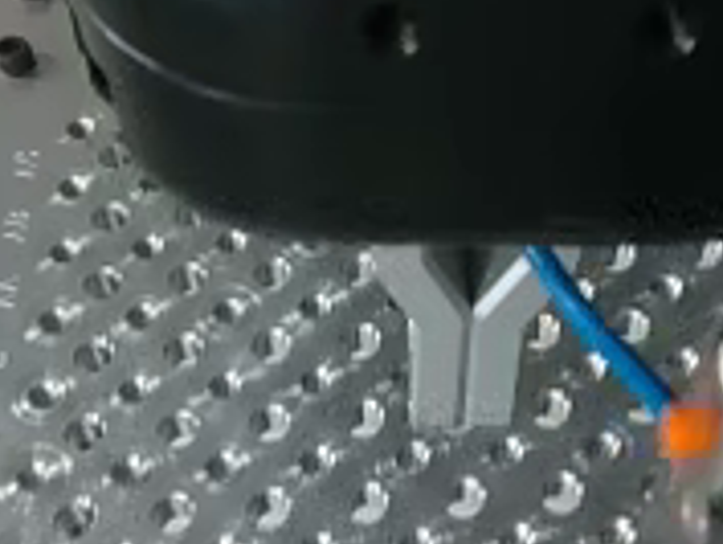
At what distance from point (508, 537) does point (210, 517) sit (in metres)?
0.061

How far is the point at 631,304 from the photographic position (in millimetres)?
280

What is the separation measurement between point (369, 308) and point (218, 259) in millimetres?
39

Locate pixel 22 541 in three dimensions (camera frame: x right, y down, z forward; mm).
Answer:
(-69, 55, 252)

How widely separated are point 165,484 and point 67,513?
0.021 meters

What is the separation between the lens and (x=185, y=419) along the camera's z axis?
0.267 metres

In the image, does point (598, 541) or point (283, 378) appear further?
point (283, 378)

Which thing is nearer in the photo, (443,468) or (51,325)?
(443,468)

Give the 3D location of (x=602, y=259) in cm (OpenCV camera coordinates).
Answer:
(5.6, -0.3, 28.9)

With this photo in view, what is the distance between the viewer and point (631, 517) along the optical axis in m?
0.248

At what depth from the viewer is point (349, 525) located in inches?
9.85

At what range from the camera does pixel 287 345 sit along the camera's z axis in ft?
0.913

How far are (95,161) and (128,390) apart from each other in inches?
2.73

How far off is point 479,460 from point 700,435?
0.607ft

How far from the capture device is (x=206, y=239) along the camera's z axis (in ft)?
0.973

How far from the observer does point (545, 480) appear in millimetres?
254

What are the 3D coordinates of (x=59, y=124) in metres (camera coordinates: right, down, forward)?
(-0.078, -0.038, 0.322)

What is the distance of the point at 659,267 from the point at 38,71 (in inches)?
6.71

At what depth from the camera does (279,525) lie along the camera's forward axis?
0.251 meters

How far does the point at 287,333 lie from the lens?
0.280 meters
